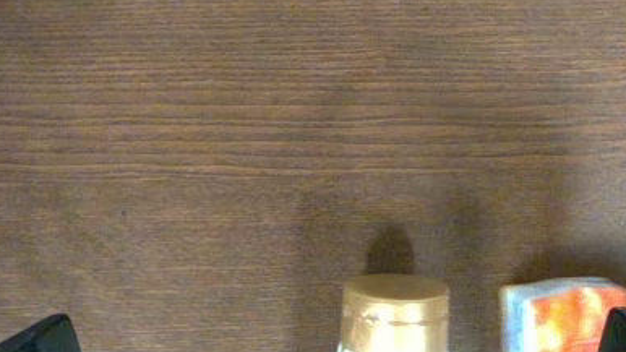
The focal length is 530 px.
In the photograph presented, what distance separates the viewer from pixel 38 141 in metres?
0.268

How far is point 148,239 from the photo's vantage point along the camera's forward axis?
26.6 centimetres

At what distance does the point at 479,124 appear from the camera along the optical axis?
0.258 meters

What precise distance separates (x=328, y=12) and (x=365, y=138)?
2.60 inches

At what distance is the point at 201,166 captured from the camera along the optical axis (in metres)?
0.265

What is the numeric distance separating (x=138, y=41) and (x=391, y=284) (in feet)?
0.562

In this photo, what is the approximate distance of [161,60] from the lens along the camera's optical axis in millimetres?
265

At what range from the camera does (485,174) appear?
25.8cm

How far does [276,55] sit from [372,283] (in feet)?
0.392

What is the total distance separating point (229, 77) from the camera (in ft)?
0.864

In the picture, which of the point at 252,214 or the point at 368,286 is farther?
the point at 252,214

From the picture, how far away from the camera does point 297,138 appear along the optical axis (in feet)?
0.860

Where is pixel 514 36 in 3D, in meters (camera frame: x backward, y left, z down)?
(-0.256, -0.102, -0.070)

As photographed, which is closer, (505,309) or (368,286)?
(368,286)

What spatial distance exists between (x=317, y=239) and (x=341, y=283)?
2.5 centimetres

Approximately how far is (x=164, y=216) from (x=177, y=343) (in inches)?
2.46

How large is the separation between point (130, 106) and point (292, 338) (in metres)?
0.140

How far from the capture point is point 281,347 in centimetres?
26.4

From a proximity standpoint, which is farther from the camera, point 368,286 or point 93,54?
point 93,54

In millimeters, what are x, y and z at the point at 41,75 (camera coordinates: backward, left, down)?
(-267, 135, -50)

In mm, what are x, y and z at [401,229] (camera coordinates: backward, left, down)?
(-261, -44, 26)
